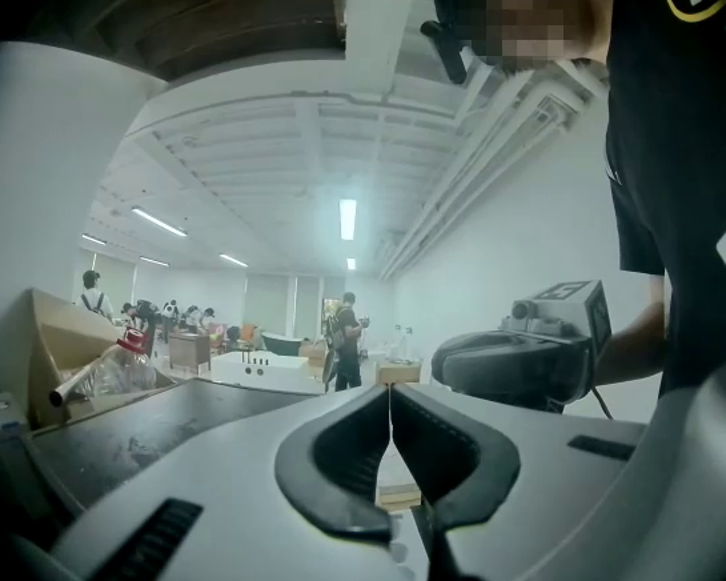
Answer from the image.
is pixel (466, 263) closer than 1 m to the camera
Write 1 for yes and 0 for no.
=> 0
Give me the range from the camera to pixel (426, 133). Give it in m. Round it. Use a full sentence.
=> Judging by eye, pixel (426, 133) is 1.4 m from the camera.
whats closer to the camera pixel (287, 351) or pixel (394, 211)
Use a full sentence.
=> Looking at pixel (287, 351) and pixel (394, 211), what sits nearer the lens is pixel (394, 211).
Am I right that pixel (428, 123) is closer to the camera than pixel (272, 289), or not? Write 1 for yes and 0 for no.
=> 1
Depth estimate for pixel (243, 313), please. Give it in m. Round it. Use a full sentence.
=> Pixel (243, 313) appears at a camera distance of 4.7 m.
